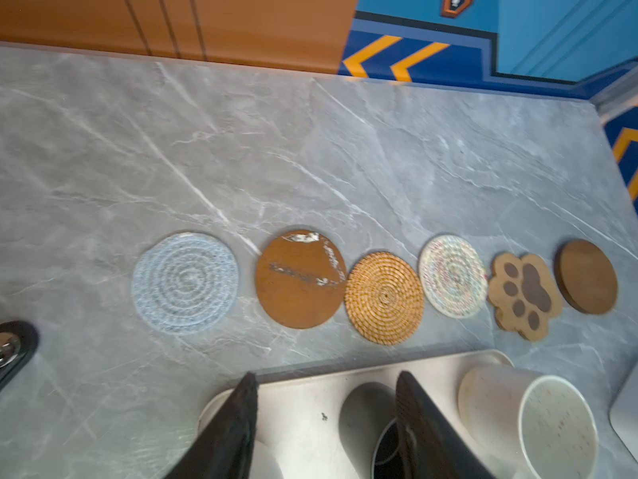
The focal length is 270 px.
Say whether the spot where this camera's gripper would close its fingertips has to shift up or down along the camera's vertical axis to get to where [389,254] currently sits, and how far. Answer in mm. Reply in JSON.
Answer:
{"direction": "up", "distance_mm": 30}

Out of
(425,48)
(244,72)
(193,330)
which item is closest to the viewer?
(193,330)

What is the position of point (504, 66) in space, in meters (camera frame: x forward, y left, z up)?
(0.458, -0.330, 0.285)

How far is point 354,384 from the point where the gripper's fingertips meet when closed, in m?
0.24

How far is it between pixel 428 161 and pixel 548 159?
0.25 m

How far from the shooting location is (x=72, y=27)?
345 millimetres

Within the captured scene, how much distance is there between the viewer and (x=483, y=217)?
15.91 inches

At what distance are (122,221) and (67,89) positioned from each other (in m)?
0.17

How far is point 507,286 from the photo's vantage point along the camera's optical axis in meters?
0.37

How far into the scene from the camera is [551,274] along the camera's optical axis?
1.318 feet

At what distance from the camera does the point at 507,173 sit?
0.43m

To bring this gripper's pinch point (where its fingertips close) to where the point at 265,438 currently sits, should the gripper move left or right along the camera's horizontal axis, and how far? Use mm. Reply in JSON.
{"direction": "left", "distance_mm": 57}

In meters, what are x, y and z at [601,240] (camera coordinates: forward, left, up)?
(0.438, -0.480, -0.002)

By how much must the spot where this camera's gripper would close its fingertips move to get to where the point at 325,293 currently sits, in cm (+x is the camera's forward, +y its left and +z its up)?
(22.5, -0.5, -1.0)

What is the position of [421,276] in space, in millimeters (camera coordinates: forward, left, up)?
(353, -136, -46)

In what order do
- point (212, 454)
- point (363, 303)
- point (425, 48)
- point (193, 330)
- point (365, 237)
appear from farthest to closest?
point (425, 48) → point (365, 237) → point (363, 303) → point (193, 330) → point (212, 454)

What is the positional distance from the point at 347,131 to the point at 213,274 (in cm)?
26.1

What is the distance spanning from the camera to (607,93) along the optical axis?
0.53 m

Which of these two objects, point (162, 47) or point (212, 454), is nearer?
point (212, 454)

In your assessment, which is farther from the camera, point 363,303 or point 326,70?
point 326,70

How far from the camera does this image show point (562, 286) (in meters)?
0.39

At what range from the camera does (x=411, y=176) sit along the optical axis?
1.302ft

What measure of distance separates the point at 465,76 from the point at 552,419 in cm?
49.3

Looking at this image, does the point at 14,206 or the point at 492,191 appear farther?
the point at 492,191

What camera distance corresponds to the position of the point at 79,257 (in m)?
0.29

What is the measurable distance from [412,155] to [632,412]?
43.7cm

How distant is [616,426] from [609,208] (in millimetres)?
328
